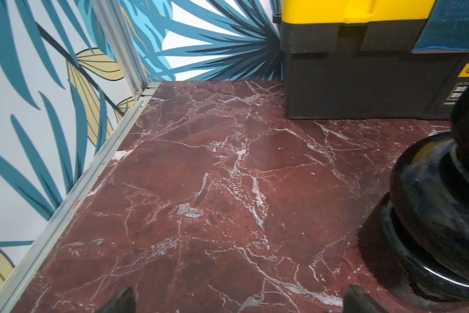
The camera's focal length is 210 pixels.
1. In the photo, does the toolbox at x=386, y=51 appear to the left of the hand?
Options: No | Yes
No
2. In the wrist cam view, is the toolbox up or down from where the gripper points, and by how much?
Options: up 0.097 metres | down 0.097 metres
up 0.097 metres
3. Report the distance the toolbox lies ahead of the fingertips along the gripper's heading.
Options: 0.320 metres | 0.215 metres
0.215 metres
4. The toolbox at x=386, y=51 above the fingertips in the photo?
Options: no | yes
yes
